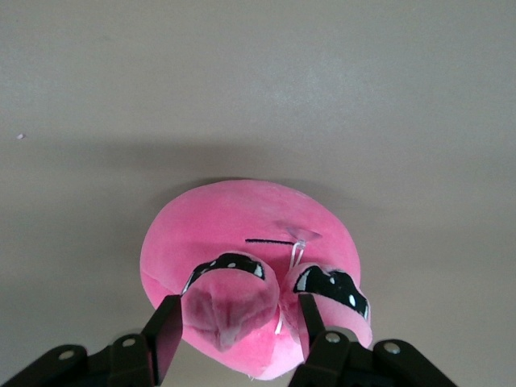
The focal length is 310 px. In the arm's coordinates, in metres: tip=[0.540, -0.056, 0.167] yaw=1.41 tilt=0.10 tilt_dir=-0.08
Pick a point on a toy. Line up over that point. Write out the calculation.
Toy: pixel (239, 246)
Where the gripper would land: (239, 308)
Error right in the picture ≈ -0.002 m
Error up in the picture ≈ 0.015 m
Picture right, in the arm's axes = (cos(yaw), sin(yaw)) = (cos(1.41), sin(1.41)) = (0.160, 0.987)
Picture up, in the arm's axes = (-sin(yaw), cos(yaw)) = (-0.987, 0.160)
Move = error right × picture right + error up × picture up = -0.002 × (0.160, 0.987) + 0.015 × (-0.987, 0.160) = (-0.015, 0.000) m
Goal = tip + move = (0.540, -0.056) + (-0.015, 0.000) = (0.525, -0.056) m
Length of the move = √((-0.015)² + 0.000²) = 0.015 m
Lined up before the move (within 0.02 m)? 0.015 < 0.02, so yes
